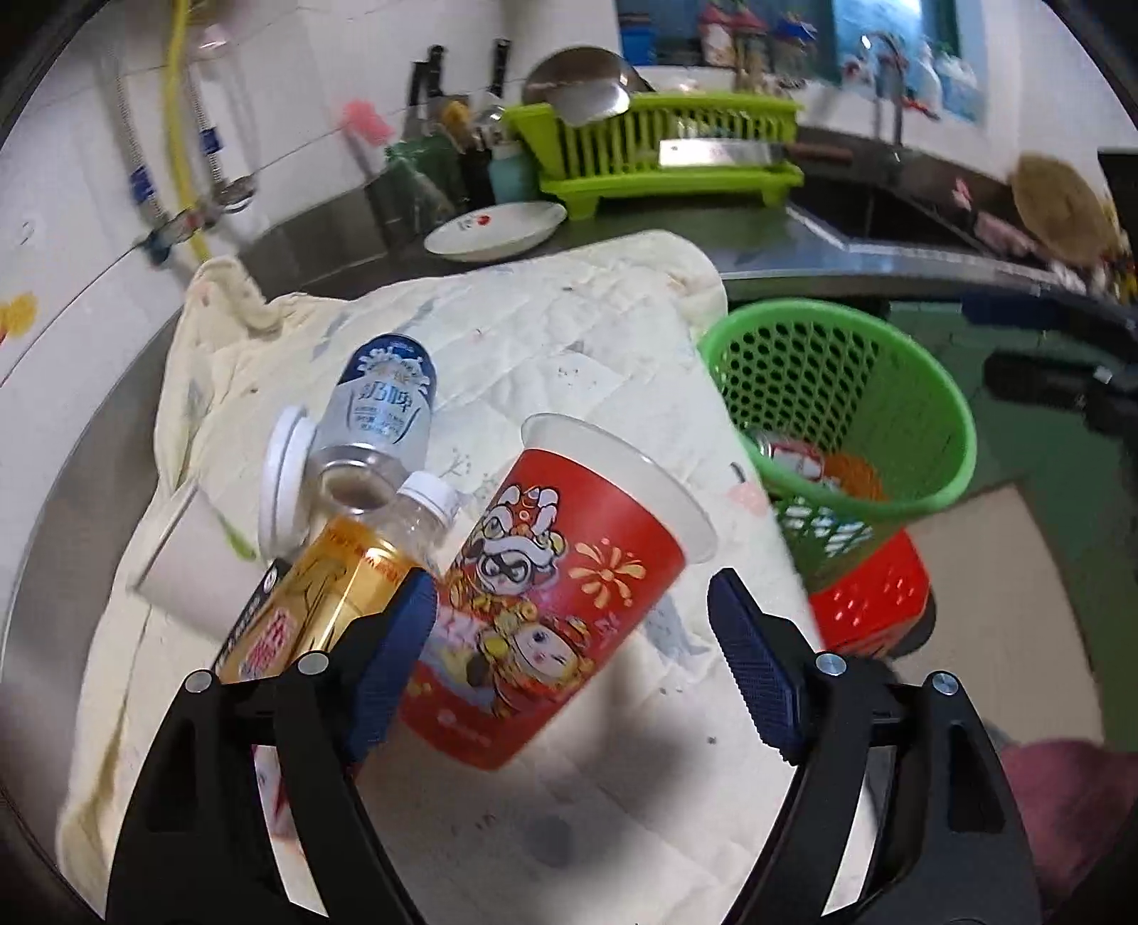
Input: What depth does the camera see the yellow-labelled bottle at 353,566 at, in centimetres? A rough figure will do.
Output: That's 15 cm.
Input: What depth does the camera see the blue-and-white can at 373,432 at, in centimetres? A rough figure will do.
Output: That's 20 cm.
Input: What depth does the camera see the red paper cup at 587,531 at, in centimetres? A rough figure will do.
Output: That's 13 cm.
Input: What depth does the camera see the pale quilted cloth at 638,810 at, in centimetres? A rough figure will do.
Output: That's 13 cm.
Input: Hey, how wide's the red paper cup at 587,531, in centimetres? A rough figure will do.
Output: 6 cm
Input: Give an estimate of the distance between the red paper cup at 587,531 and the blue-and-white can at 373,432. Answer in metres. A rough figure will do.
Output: About 0.13 m.
